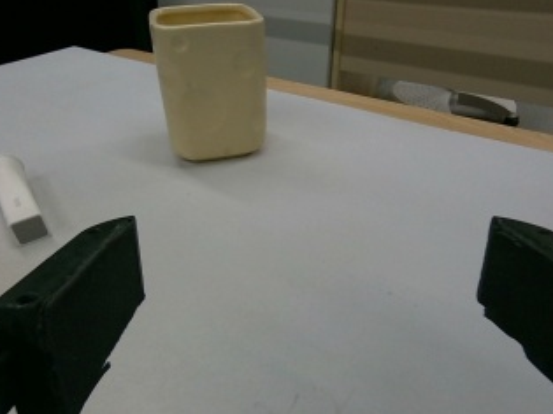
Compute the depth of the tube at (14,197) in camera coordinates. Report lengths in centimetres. 24.8 centimeters
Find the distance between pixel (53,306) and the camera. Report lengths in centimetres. 6.0 centimeters
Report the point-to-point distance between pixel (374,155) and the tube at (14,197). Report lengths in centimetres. 27.5 centimeters
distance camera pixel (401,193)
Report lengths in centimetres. 28.7 centimeters
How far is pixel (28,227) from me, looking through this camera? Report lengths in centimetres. 23.7 centimeters
